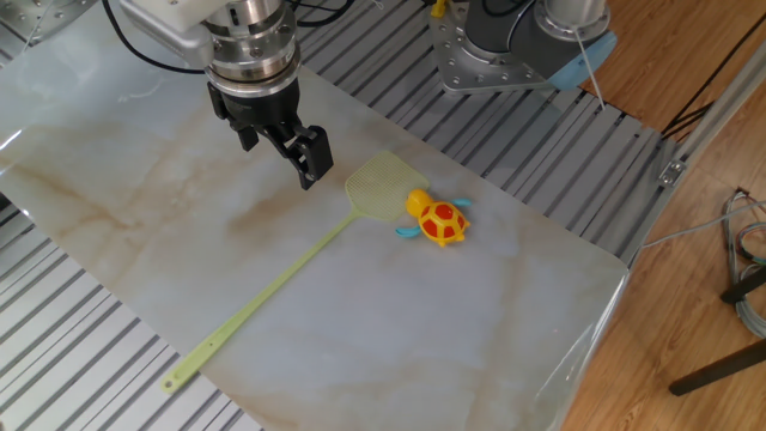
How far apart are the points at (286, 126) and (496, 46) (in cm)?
56.5
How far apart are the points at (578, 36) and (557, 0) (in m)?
0.066
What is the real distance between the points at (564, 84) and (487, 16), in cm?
17.6
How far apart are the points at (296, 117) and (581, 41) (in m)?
0.501
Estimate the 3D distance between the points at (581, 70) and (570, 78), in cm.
2.0
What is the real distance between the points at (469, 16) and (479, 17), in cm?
3.4
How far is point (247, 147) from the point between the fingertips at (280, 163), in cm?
4.5
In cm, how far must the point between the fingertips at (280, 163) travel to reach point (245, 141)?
4.7
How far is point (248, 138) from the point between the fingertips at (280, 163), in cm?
4.7
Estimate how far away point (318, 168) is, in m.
0.579
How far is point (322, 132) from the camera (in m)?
0.548
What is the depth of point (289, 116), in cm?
54.1
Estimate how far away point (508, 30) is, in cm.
91.6
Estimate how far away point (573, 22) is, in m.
0.807
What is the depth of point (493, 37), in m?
0.959
